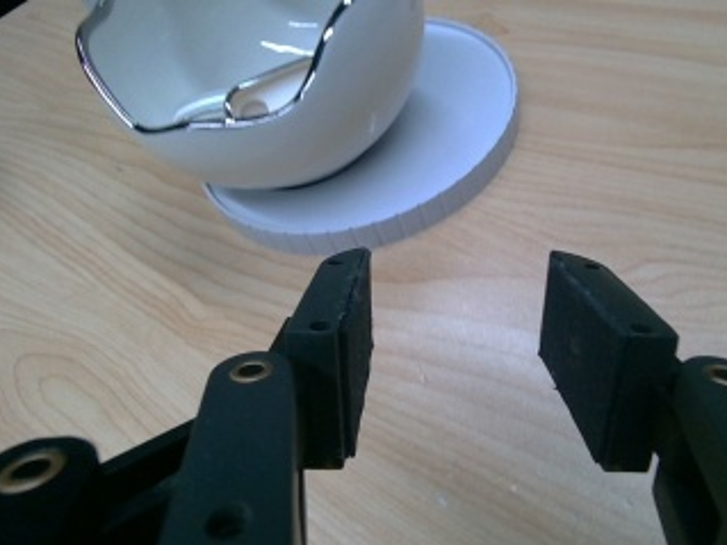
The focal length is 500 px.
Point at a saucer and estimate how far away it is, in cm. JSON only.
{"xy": [431, 165], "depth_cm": 22.0}
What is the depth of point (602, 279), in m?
0.090
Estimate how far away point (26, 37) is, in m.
0.438
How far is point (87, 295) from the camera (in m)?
0.239
